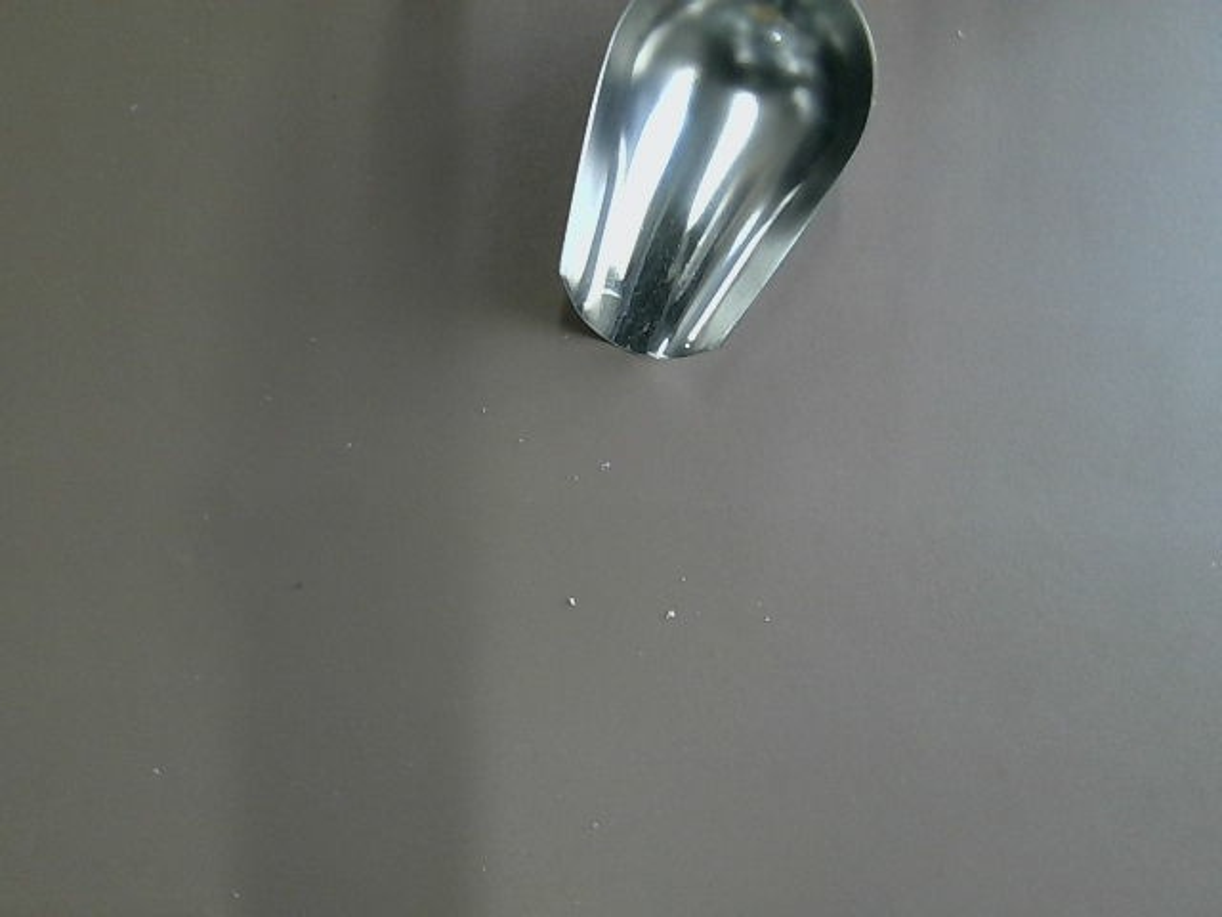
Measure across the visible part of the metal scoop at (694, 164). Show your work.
Physical span ≈ 9.5 cm
Endpoints: (584, 139), (822, 194)
Span in pixels = √((822 − 584)² + (194 − 139)²) = 244 px
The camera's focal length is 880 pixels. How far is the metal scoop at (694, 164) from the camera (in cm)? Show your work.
Distance = focal length × physical span ÷ span in pixels = 880 × 9.5 ÷ 244 = 34.3 cm
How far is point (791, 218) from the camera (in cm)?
34.8
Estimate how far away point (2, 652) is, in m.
0.344
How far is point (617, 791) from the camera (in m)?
0.357
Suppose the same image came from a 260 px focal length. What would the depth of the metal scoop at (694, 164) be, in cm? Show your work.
Distance = focal length × physical span ÷ span in pixels = 260 × 9.5 ÷ 244 = 10.1 cm
